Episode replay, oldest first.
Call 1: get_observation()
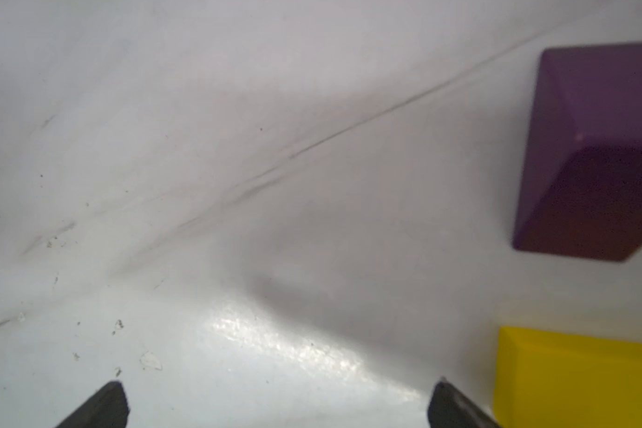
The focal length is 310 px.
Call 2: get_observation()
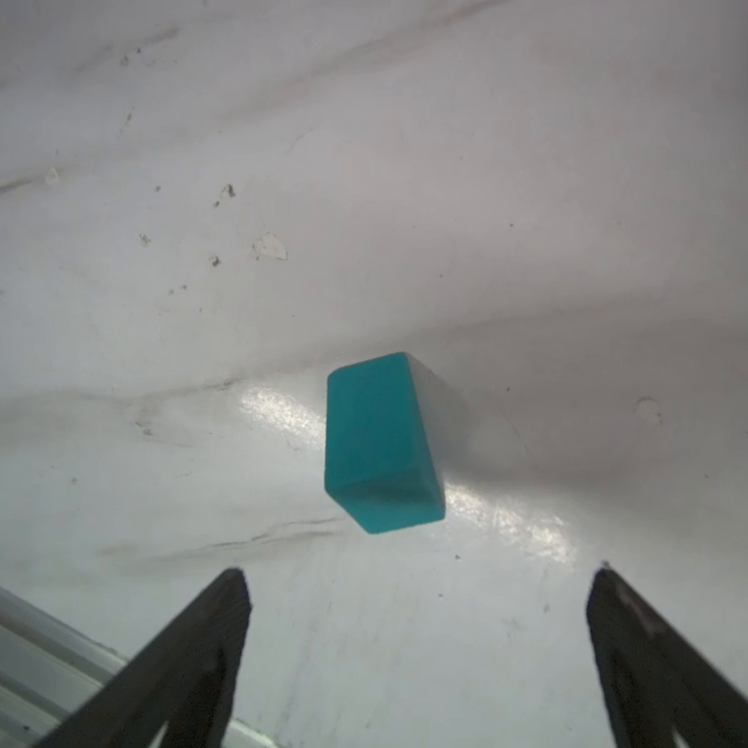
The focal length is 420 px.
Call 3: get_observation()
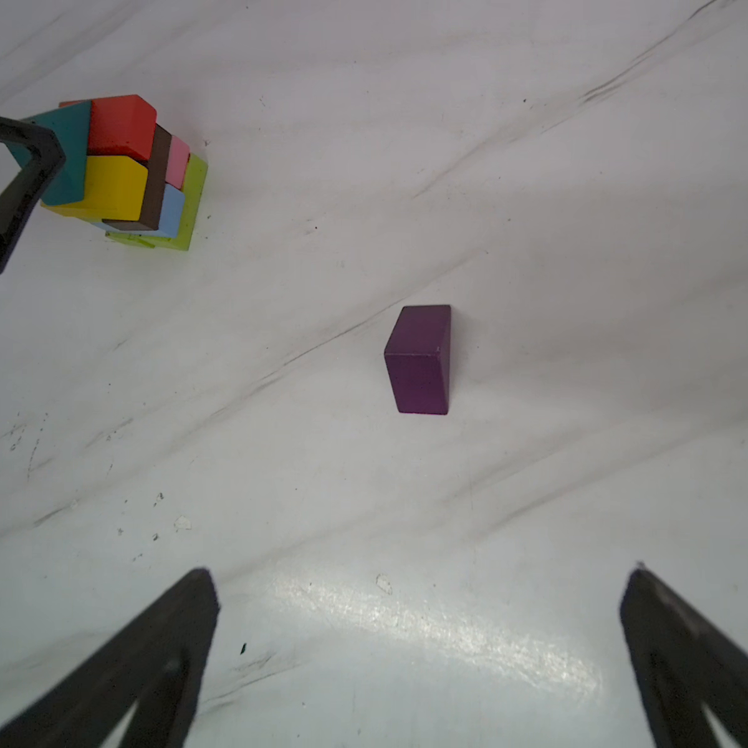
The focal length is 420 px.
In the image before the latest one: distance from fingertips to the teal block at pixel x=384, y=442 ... 0.042 m
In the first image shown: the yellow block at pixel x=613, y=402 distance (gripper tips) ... 0.095 m
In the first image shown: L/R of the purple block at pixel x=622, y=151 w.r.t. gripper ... Right
